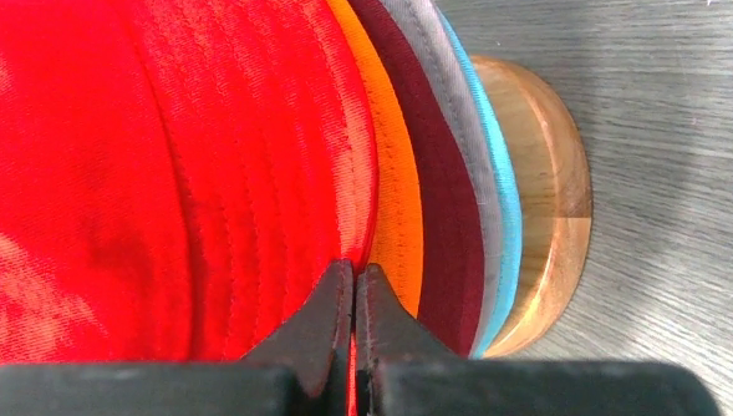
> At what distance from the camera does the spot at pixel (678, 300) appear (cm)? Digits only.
19.1
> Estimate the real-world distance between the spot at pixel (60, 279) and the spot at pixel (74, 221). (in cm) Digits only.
1.5
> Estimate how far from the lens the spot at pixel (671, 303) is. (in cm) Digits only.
19.4
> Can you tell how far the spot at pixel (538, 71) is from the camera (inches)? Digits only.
9.9
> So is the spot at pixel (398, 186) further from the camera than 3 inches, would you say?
yes
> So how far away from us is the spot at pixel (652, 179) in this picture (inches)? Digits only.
7.9
